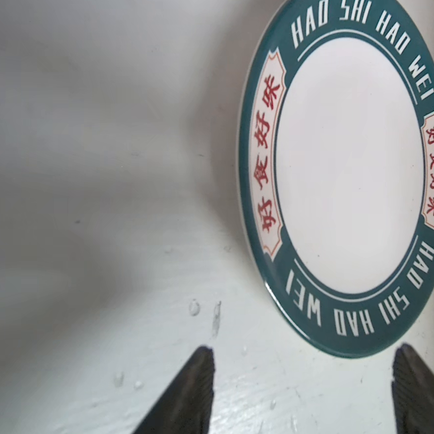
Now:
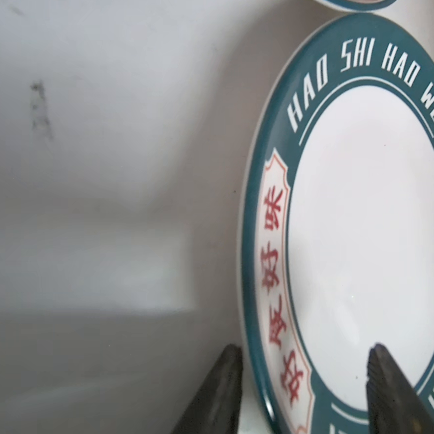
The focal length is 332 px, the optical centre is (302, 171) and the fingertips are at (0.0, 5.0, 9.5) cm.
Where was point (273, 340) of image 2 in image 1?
[257, 181]
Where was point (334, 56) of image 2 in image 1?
[334, 4]
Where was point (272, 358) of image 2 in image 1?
[255, 194]
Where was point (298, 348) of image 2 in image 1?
[275, 202]
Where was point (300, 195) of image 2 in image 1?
[293, 102]
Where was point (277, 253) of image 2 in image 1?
[269, 126]
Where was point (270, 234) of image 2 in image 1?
[265, 108]
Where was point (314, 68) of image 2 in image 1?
[317, 5]
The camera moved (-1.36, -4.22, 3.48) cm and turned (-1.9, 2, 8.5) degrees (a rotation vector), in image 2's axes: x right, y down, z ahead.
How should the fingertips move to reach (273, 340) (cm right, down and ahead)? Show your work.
Same point in image 1: (257, 181)
Lens distortion: small
Without the rotation = (257, 181) rotated by (1.9, -2, -8.5) degrees = (246, 177)
Disparity in y = 177 - 340 = -163 px
Pixels from centre = 177 - 171 = 6 px
Depth = (focal length * move down - pixels from centre * move ahead) / disparity = (332 * (-4.22) - 6 * 3.48) / (-163) = (-1401.04 - 20.88) / (-163) = -1421.92 / (-163) = 8.7 cm
Right of the camera ≈ -0.8 cm
Down from the camera ≈ 4.1 cm
Offset = (right, down, depth) - fingertips = (-0.8, 4.1, 8.7) - (0.0, 5.0, 9.5) = (-0.8, -0.9, -0.8) cm
Between the fingers? maybe
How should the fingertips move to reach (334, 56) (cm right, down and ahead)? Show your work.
Same point in image 1: (334, 4)
Lens distortion: small, but non-square pixels can throw off triangulation
Depth ≈ 12.2 cm
Right of the camera ≈ 1.2 cm
Down from the camera ≈ -3.9 cm
Offset = (right, down, depth) - fingertips = (1.2, -3.9, 12.2) - (0.0, 5.0, 9.5) = (1.2, -8.9, 2.7) cm
Between the fingers? no
